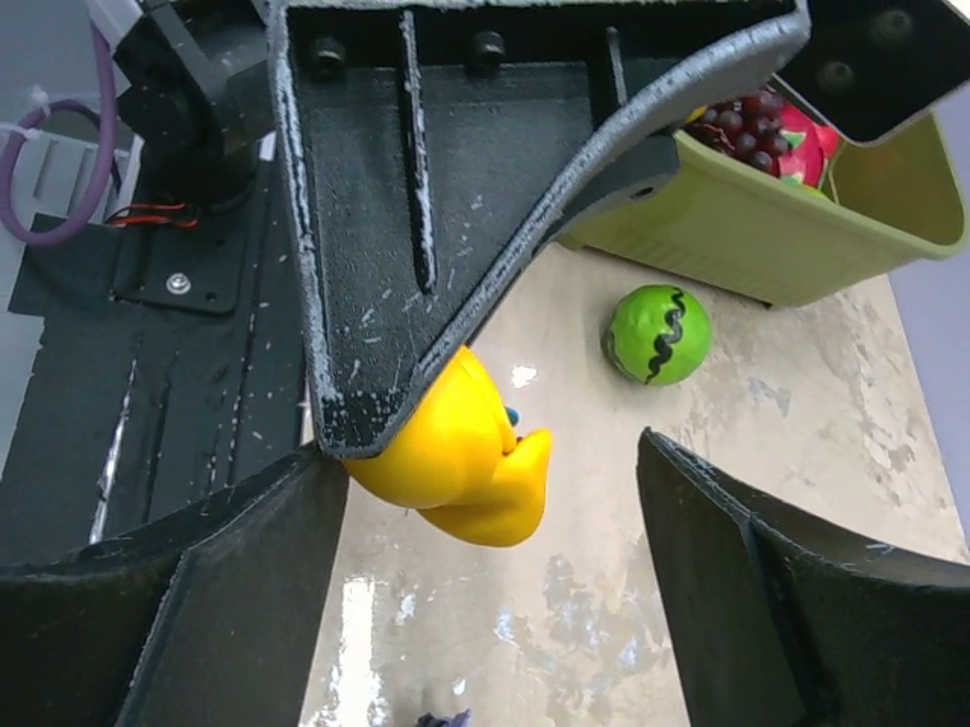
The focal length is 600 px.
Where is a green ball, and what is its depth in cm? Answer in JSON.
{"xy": [658, 336], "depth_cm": 45.2}
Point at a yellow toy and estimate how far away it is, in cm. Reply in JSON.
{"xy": [459, 468], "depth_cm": 12.3}
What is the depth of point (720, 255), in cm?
51.3
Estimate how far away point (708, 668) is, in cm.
10.0
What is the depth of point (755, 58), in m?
0.115
